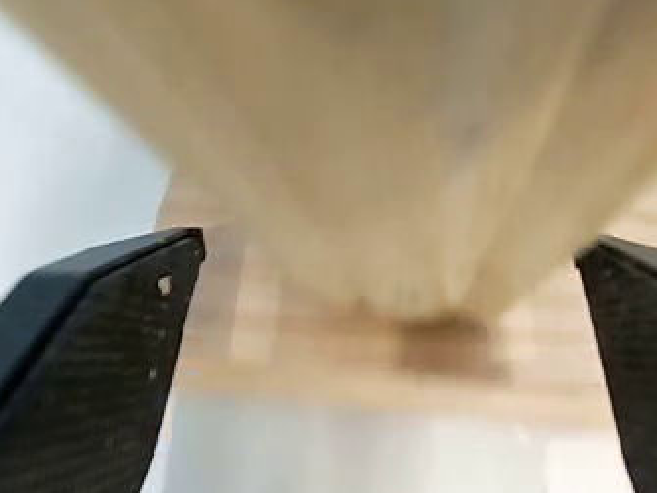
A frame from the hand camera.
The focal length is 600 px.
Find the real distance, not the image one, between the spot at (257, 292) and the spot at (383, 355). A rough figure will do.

Around 0.03 meters, point to point.

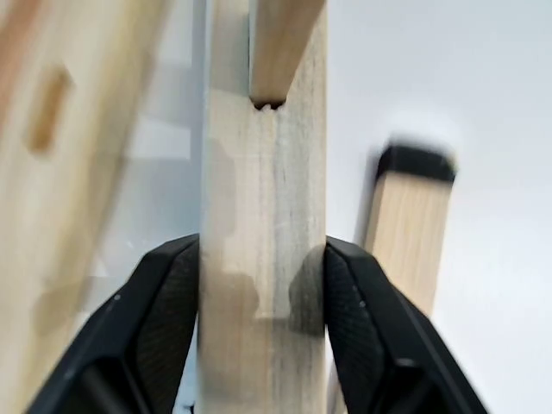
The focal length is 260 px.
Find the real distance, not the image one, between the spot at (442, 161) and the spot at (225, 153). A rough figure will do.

Around 0.09 meters, point to point.

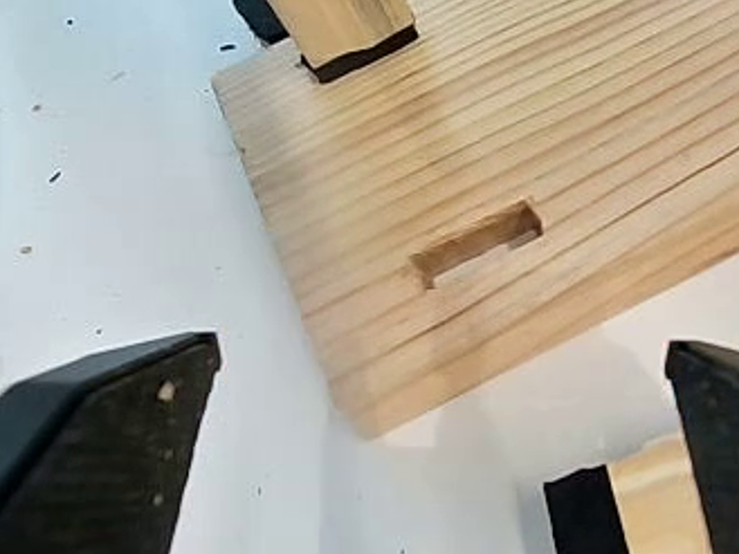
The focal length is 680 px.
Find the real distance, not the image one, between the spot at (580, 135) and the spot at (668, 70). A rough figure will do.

Around 0.03 meters, point to point.

